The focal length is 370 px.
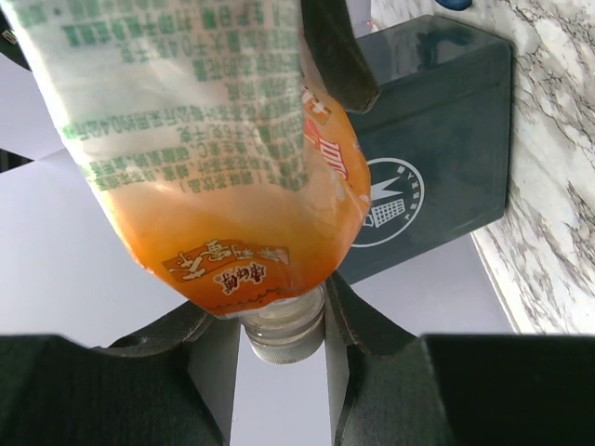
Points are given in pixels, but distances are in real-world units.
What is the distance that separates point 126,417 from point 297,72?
0.204 feet

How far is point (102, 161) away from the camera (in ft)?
0.20

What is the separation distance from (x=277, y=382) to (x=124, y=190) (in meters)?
0.76

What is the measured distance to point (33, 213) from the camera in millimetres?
882

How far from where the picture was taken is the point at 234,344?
124 mm

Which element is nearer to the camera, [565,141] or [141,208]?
[141,208]

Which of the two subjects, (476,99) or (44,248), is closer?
(476,99)

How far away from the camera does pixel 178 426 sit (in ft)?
0.23

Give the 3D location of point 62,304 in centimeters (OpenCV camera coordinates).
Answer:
(-53.7, 17.3, 81.4)

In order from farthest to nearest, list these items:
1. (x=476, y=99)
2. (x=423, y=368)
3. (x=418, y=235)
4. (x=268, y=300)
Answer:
(x=418, y=235) > (x=476, y=99) > (x=268, y=300) > (x=423, y=368)

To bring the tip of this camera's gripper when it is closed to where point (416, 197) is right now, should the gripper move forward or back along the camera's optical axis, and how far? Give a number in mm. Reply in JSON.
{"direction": "forward", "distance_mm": 309}

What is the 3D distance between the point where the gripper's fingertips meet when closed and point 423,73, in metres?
0.32

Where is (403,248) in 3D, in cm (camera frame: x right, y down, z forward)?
(14.5, 3.0, 51.2)

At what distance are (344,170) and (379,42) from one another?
0.46m

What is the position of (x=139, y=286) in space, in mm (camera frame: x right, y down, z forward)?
(-351, 129, 791)

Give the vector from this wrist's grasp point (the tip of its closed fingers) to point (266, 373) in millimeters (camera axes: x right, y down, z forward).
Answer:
(-64, 285, 604)

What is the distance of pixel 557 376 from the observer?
32mm

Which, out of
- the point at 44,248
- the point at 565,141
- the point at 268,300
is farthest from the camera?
the point at 44,248

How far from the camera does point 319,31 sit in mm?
143

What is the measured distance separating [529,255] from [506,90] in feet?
0.81

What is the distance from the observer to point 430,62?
15.04 inches

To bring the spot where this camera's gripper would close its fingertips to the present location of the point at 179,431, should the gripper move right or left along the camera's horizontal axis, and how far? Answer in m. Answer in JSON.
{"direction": "left", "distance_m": 0.017}

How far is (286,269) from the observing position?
0.269 ft

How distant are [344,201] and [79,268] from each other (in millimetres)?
909

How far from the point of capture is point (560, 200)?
0.41 metres

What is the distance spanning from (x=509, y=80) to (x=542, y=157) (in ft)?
0.31

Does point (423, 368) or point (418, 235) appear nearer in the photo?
point (423, 368)
